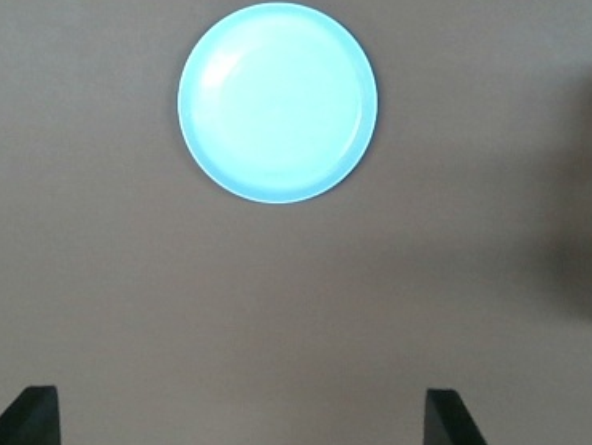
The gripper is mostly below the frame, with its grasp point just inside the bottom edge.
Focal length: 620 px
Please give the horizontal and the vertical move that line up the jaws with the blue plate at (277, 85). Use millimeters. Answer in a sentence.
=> Shift 7 millimetres to the right and 122 millimetres up.
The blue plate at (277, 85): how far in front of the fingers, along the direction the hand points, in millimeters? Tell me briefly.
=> 431 millimetres from the fingertips.
